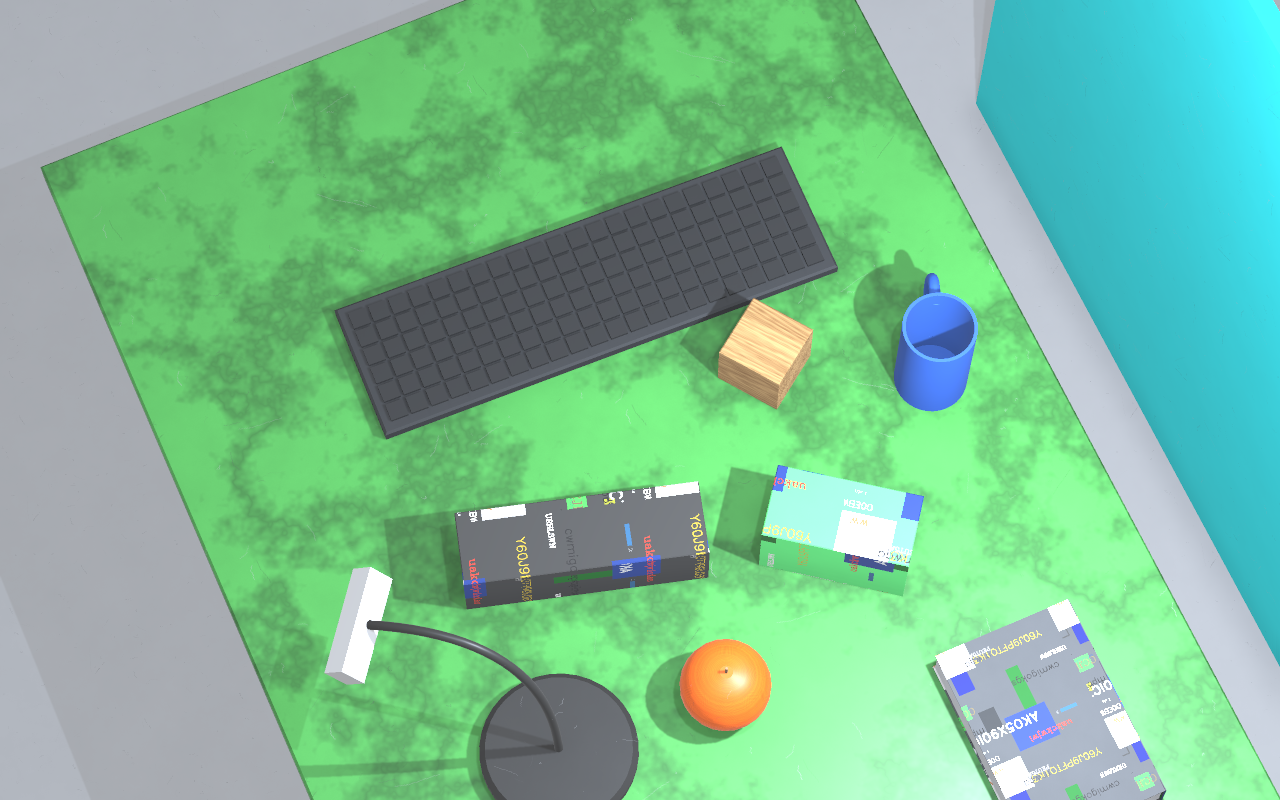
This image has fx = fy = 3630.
The photo places the book at (1046,713) at a depth of 309 centimetres.
The depth of the box at (582,545) is 311 centimetres.
As for the surface at (1020,301) and the cube at (765,353), the farther away is the surface at (1020,301).
